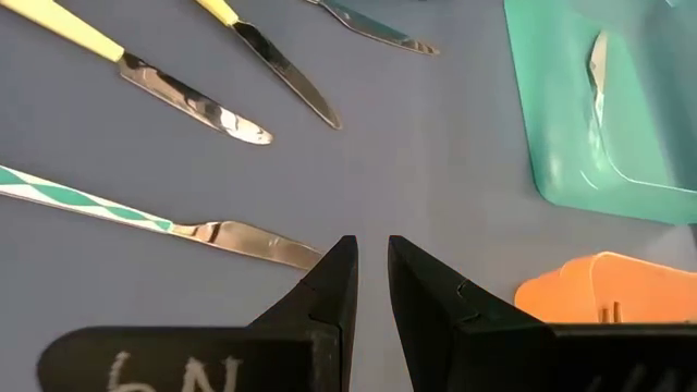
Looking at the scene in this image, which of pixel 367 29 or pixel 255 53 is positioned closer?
pixel 255 53

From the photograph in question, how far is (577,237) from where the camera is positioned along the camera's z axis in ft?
0.93

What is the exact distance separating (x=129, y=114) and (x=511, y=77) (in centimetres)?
31.2

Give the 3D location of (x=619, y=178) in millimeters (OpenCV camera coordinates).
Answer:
(177, -10, 227)

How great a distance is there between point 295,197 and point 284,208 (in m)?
0.01

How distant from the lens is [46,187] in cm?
18.1

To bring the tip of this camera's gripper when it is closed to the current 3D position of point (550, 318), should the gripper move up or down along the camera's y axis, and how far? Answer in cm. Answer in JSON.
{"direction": "down", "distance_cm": 5.3}

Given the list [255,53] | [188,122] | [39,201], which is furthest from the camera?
[255,53]

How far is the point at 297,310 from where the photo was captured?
6.3cm

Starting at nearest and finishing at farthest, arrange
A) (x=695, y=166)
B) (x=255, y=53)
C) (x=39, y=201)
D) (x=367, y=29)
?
(x=39, y=201)
(x=255, y=53)
(x=367, y=29)
(x=695, y=166)

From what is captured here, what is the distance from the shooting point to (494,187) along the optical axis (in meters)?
0.28

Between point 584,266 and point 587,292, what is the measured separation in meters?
0.02

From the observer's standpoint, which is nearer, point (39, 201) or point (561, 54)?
point (39, 201)

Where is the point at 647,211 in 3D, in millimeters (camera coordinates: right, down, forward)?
(245, 15, 285)

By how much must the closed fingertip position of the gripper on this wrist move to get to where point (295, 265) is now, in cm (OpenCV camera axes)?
(-4.0, 2.4, 10.1)

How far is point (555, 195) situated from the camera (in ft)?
0.90

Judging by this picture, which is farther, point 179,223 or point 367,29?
point 367,29

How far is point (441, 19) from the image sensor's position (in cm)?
32.9

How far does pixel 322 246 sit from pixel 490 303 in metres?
0.16

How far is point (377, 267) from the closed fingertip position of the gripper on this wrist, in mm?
119

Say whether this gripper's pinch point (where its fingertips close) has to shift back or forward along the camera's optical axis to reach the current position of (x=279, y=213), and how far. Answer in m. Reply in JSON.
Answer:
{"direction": "forward", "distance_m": 0.109}

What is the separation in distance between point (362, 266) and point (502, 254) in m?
0.11

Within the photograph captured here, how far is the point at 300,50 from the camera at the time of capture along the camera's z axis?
10.52 inches

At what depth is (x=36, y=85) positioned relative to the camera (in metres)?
0.20

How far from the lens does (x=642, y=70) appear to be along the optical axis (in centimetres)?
38.7

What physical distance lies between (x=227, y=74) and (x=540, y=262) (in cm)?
26.4

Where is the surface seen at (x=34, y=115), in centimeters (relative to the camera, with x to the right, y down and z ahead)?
(-17.4, -4.3, 19.6)
